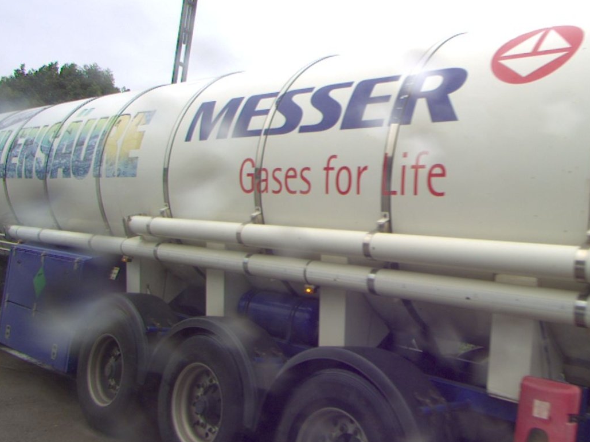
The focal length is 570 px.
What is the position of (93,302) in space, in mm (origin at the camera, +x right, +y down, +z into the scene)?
(-1859, 759, 5624)

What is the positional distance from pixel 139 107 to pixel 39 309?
7.21 feet

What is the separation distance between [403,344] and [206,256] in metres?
1.85

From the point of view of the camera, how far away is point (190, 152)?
4.81 metres

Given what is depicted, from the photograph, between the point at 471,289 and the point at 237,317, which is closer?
the point at 471,289

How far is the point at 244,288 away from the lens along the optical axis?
445 cm

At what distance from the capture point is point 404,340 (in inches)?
192

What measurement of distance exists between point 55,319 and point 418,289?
422 centimetres

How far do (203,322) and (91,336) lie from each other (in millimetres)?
1530

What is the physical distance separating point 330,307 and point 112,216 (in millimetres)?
2854

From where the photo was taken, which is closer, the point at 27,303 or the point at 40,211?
the point at 27,303

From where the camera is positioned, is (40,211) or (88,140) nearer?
(88,140)

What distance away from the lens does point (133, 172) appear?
5.48 m

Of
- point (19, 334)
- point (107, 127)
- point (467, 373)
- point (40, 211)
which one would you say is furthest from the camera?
point (40, 211)

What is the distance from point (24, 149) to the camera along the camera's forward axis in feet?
24.0

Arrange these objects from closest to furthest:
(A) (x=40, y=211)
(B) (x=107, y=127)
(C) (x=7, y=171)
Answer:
(B) (x=107, y=127)
(A) (x=40, y=211)
(C) (x=7, y=171)

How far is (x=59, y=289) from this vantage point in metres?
5.95

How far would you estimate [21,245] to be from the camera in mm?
7126

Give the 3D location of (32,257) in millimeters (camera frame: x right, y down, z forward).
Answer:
(-2718, 401, 6486)

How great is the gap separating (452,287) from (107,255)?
12.4ft

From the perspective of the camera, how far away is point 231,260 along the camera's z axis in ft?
14.0

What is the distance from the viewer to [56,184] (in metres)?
6.63

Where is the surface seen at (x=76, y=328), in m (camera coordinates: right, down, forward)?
(-2.03, 1.00, 5.67)
